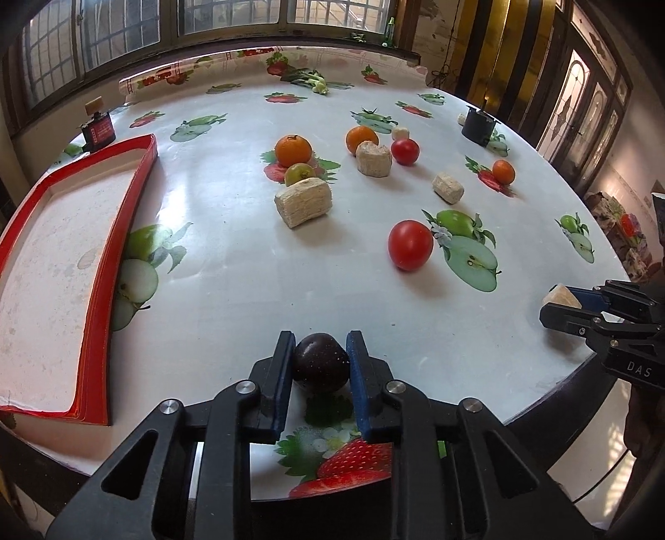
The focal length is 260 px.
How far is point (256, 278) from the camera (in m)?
0.156
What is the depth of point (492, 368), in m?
0.130
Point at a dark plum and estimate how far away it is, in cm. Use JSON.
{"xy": [321, 366], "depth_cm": 10.6}
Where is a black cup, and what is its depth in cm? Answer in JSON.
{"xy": [478, 124], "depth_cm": 34.6}
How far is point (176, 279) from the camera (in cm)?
14.9
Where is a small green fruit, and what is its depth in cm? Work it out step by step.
Location: (300, 173)
Edges: (284, 178), (311, 167)
Span in pixels = √((311 - 284)² + (178 - 167)²) = 29 px
Physical span ≈ 2.3 cm
Distance = focal length × physical span / span in pixels = 260 × 2.3 / 29 = 20.6 cm
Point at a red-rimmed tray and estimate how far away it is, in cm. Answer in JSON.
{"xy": [124, 231], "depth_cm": 14.9}
